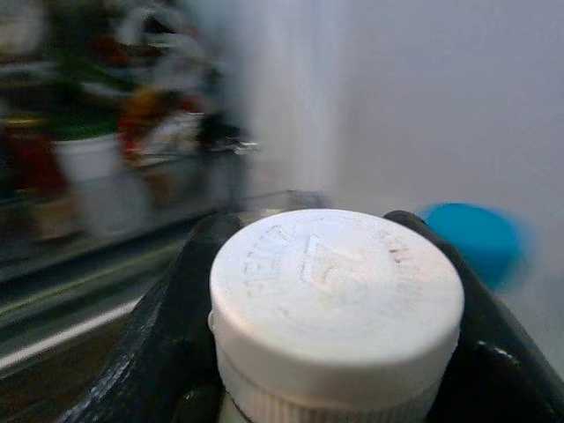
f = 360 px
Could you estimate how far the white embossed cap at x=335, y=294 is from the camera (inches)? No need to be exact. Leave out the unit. 2
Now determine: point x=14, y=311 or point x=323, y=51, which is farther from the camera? point x=14, y=311
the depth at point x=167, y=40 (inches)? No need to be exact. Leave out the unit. 18
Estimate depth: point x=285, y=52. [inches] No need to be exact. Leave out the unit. 16
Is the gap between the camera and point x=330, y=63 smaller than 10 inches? No
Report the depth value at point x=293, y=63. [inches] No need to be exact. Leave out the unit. 16
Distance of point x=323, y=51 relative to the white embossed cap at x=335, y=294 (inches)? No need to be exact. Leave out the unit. 13
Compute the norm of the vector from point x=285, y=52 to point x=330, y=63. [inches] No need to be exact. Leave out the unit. 4
